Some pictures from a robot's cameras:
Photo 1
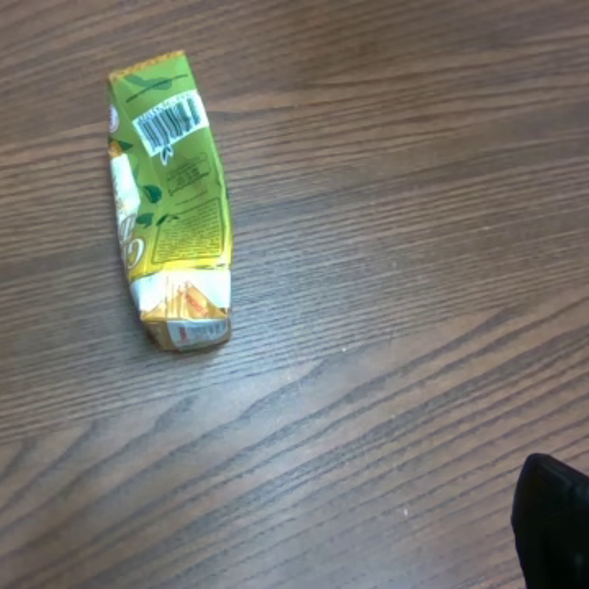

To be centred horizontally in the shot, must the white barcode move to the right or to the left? Right
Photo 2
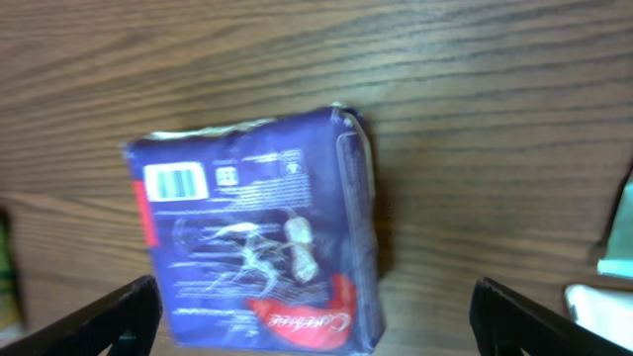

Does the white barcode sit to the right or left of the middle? Left
